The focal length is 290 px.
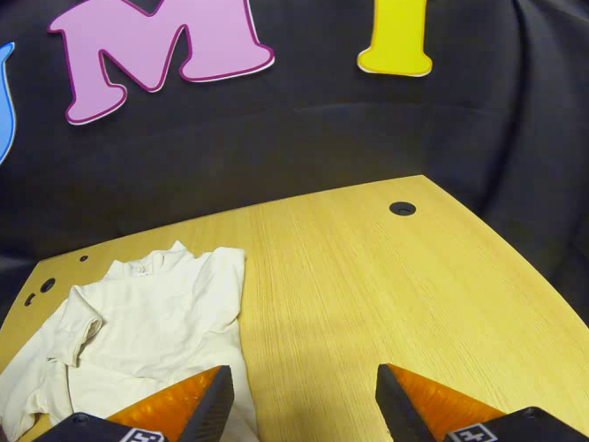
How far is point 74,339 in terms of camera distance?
29.8 cm

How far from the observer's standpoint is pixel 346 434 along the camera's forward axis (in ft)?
0.657

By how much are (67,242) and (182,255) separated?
1.298 ft

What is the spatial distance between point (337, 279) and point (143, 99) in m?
0.471

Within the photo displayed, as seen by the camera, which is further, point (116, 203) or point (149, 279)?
point (116, 203)

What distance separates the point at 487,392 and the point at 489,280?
0.199 m

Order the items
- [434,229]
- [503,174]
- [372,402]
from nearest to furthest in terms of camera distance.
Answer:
1. [372,402]
2. [434,229]
3. [503,174]

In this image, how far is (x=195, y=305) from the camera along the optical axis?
0.358m

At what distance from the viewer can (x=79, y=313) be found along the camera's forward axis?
0.343 m

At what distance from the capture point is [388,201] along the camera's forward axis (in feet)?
1.889

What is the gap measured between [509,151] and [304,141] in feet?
1.697

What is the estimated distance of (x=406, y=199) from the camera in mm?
579

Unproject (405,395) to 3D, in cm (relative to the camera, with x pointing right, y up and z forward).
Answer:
(4.9, -8.4, 9.3)

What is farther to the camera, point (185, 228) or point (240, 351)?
point (185, 228)

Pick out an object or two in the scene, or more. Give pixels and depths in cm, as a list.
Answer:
- white garment (144, 339): 32.7 cm
- wooden table (400, 313): 33.1 cm

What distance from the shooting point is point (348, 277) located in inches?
15.96

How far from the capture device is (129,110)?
1.335 feet

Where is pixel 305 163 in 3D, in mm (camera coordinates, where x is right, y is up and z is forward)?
(24, 139, 586)
